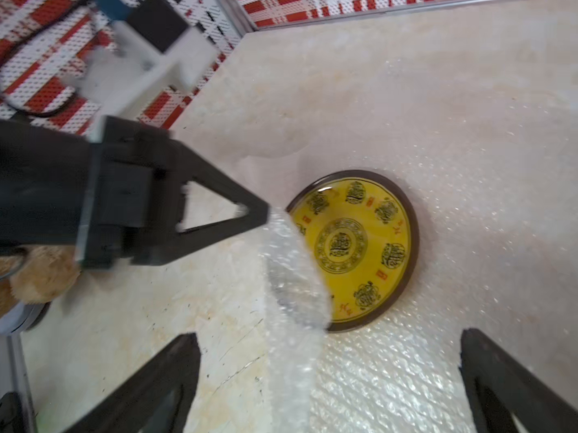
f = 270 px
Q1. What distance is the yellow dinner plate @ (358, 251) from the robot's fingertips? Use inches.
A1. roughly 7 inches

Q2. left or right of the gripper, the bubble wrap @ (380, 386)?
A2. I'm going with right.

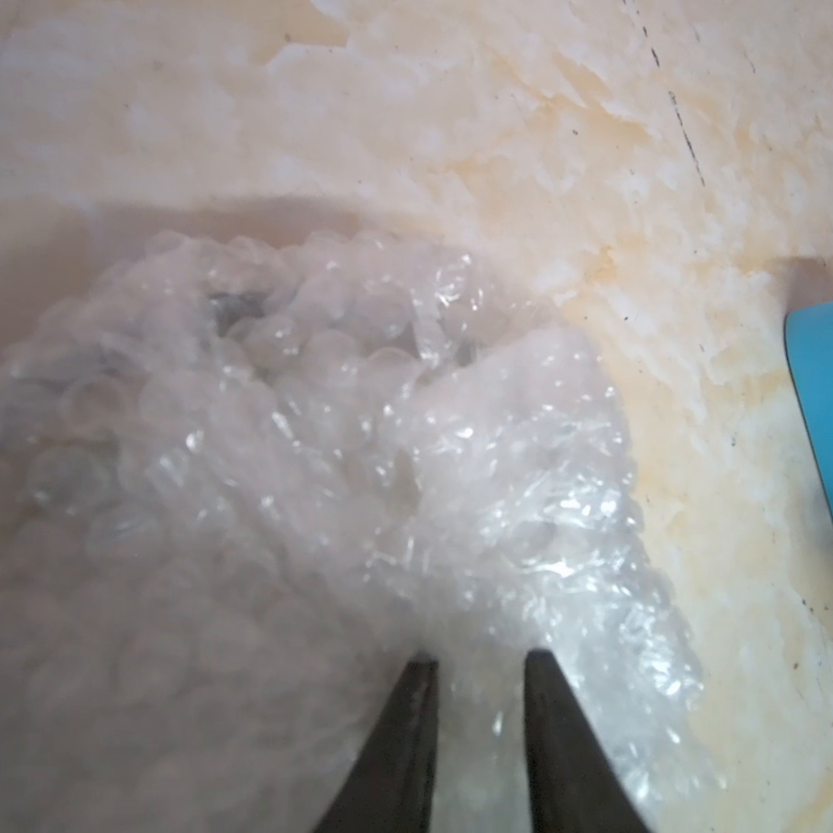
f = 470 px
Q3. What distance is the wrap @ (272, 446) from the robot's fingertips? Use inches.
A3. roughly 2 inches

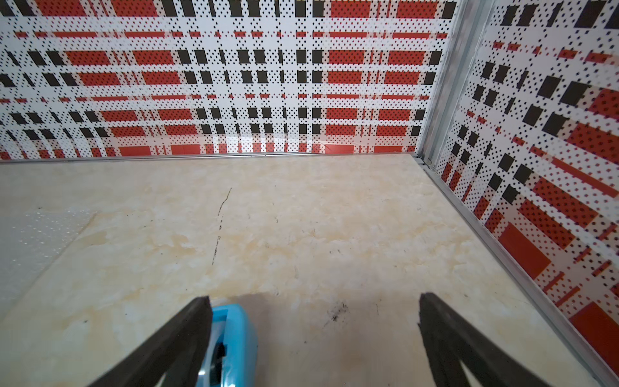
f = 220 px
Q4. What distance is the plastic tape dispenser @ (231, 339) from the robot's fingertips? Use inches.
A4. roughly 4 inches

